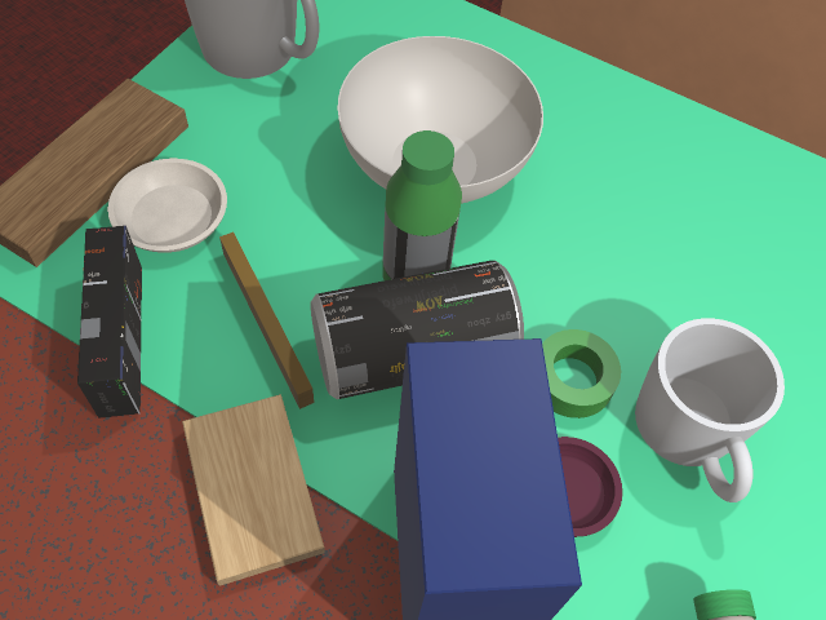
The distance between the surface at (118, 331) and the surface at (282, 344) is 98 mm.
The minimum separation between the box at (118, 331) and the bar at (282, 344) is 55 mm.
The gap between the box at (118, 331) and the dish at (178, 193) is 6 mm.
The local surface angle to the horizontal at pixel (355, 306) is 9 degrees.
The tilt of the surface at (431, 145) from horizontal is 0 degrees.
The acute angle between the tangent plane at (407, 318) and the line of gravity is 73 degrees.
